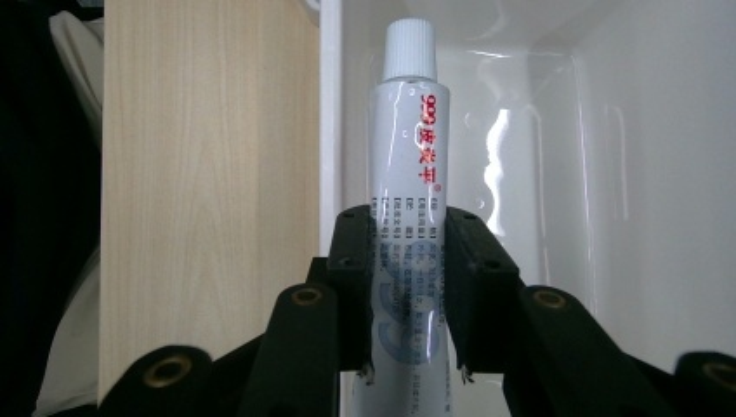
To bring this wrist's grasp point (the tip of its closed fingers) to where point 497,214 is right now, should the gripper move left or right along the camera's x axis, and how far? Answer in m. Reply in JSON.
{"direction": "right", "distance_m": 0.079}

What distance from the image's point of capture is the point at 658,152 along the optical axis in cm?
21.8

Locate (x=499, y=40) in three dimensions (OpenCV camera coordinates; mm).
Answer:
(90, -115, 257)

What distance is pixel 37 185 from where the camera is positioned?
279 mm

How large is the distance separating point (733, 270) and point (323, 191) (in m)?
0.212

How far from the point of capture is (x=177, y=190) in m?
0.251

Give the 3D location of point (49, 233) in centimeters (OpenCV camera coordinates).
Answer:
(-24.3, 2.0, 28.6)

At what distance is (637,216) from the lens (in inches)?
9.29

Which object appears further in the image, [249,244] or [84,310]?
[84,310]

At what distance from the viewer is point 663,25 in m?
0.208

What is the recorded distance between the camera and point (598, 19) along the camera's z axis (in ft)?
0.778

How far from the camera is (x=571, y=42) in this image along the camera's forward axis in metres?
0.258

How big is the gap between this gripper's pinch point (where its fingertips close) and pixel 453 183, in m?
0.153

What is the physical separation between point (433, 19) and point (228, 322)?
23.5 centimetres

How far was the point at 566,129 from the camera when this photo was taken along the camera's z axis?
261mm

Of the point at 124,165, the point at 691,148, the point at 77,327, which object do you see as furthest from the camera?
the point at 77,327

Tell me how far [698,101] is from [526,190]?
0.324 ft

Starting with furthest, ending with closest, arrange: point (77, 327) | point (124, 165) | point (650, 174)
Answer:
point (77, 327)
point (124, 165)
point (650, 174)

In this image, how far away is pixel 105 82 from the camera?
0.254 m

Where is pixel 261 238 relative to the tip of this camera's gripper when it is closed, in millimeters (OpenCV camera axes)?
(-79, 14, 138)

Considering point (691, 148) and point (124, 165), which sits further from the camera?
point (124, 165)

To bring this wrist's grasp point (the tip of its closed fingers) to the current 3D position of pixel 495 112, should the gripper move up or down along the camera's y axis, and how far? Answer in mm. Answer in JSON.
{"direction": "up", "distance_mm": 73}

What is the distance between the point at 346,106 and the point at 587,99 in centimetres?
22.2

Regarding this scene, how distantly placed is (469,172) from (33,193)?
1.044 feet

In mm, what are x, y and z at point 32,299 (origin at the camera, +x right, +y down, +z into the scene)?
(-257, 70, 287)

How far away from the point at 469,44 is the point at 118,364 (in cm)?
31.5

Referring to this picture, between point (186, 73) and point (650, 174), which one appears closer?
point (650, 174)
